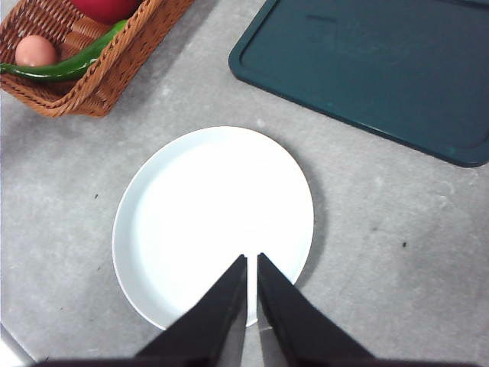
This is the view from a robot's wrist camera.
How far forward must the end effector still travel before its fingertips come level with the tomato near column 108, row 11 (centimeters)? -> Close to 36.0 centimeters.
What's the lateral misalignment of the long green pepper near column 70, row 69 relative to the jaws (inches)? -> Close to 8.1 inches left.
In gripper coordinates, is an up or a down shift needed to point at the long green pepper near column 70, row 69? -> Shift up.
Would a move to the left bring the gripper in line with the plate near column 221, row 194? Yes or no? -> yes
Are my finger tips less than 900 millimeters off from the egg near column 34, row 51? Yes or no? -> yes
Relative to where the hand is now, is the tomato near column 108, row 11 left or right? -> Going by the photo, left.
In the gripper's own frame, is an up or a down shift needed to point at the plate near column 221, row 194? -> Move the gripper down.
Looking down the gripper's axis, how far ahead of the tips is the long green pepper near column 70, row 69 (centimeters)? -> About 31.4 centimeters, forward only.
